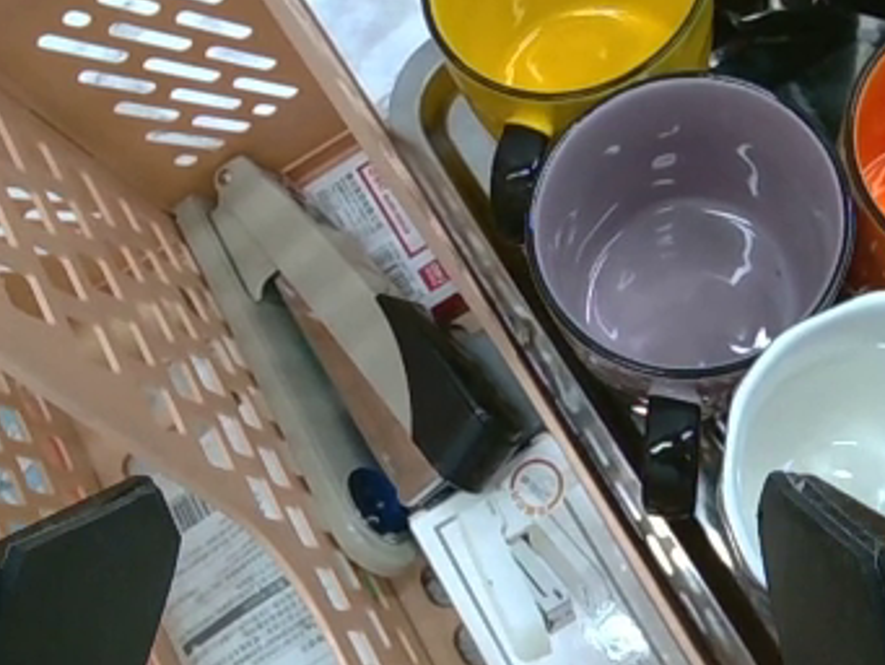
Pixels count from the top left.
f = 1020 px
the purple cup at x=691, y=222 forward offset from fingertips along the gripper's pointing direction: 7.3 inches
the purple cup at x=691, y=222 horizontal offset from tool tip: 2.8 inches to the right
